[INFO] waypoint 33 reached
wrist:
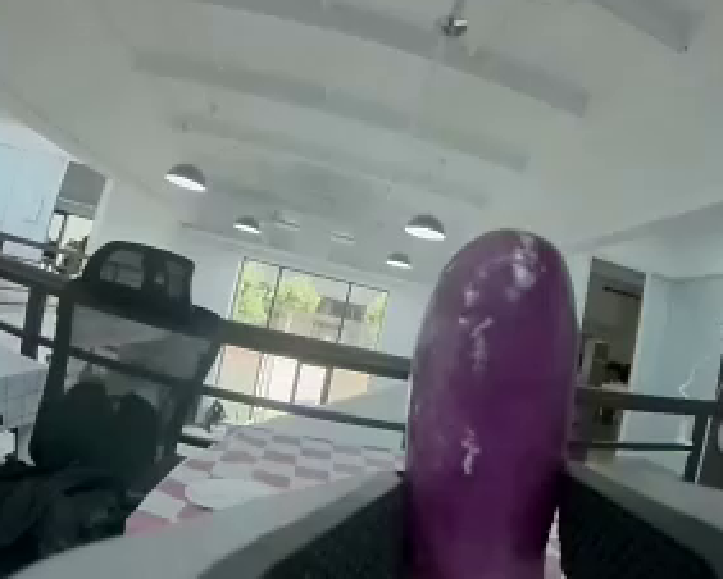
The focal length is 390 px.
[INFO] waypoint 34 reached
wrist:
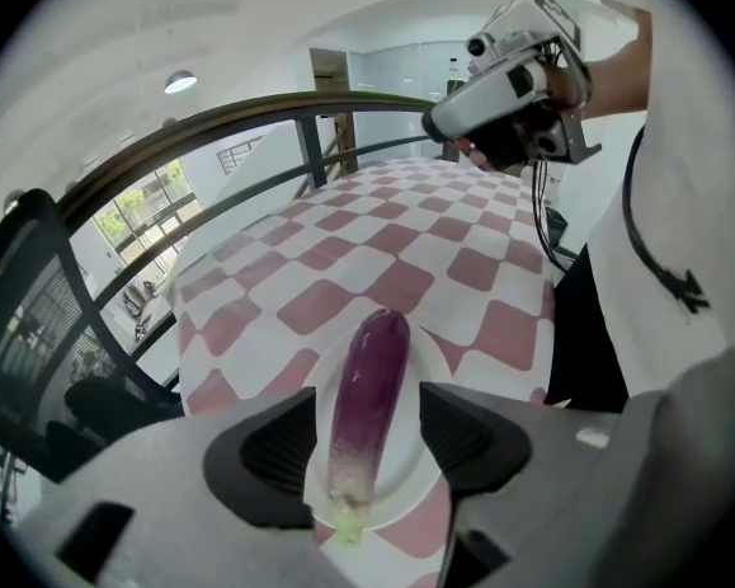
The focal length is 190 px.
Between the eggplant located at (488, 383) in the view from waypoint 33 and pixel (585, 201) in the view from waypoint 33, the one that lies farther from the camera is pixel (585, 201) in the view from waypoint 33.
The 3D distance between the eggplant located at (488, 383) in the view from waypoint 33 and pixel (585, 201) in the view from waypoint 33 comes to 13 feet.
